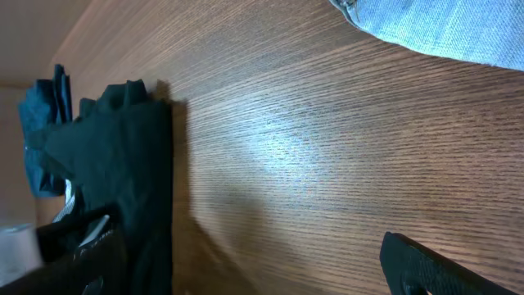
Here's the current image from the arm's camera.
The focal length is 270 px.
Prompt: In the gripper's camera frame: up or down to point at the fabric seen at (x=463, y=29)?
Response: up

Prompt: In the left-right direction, how far is the fabric seen at (x=463, y=29) from the fingers? A rough figure will do.
Response: 9 cm to the right

Prompt: How deep is the fabric seen at (x=463, y=29) relative to the fingertips, in the gripper's pointing direction? A rough figure will do.
Response: 5 cm

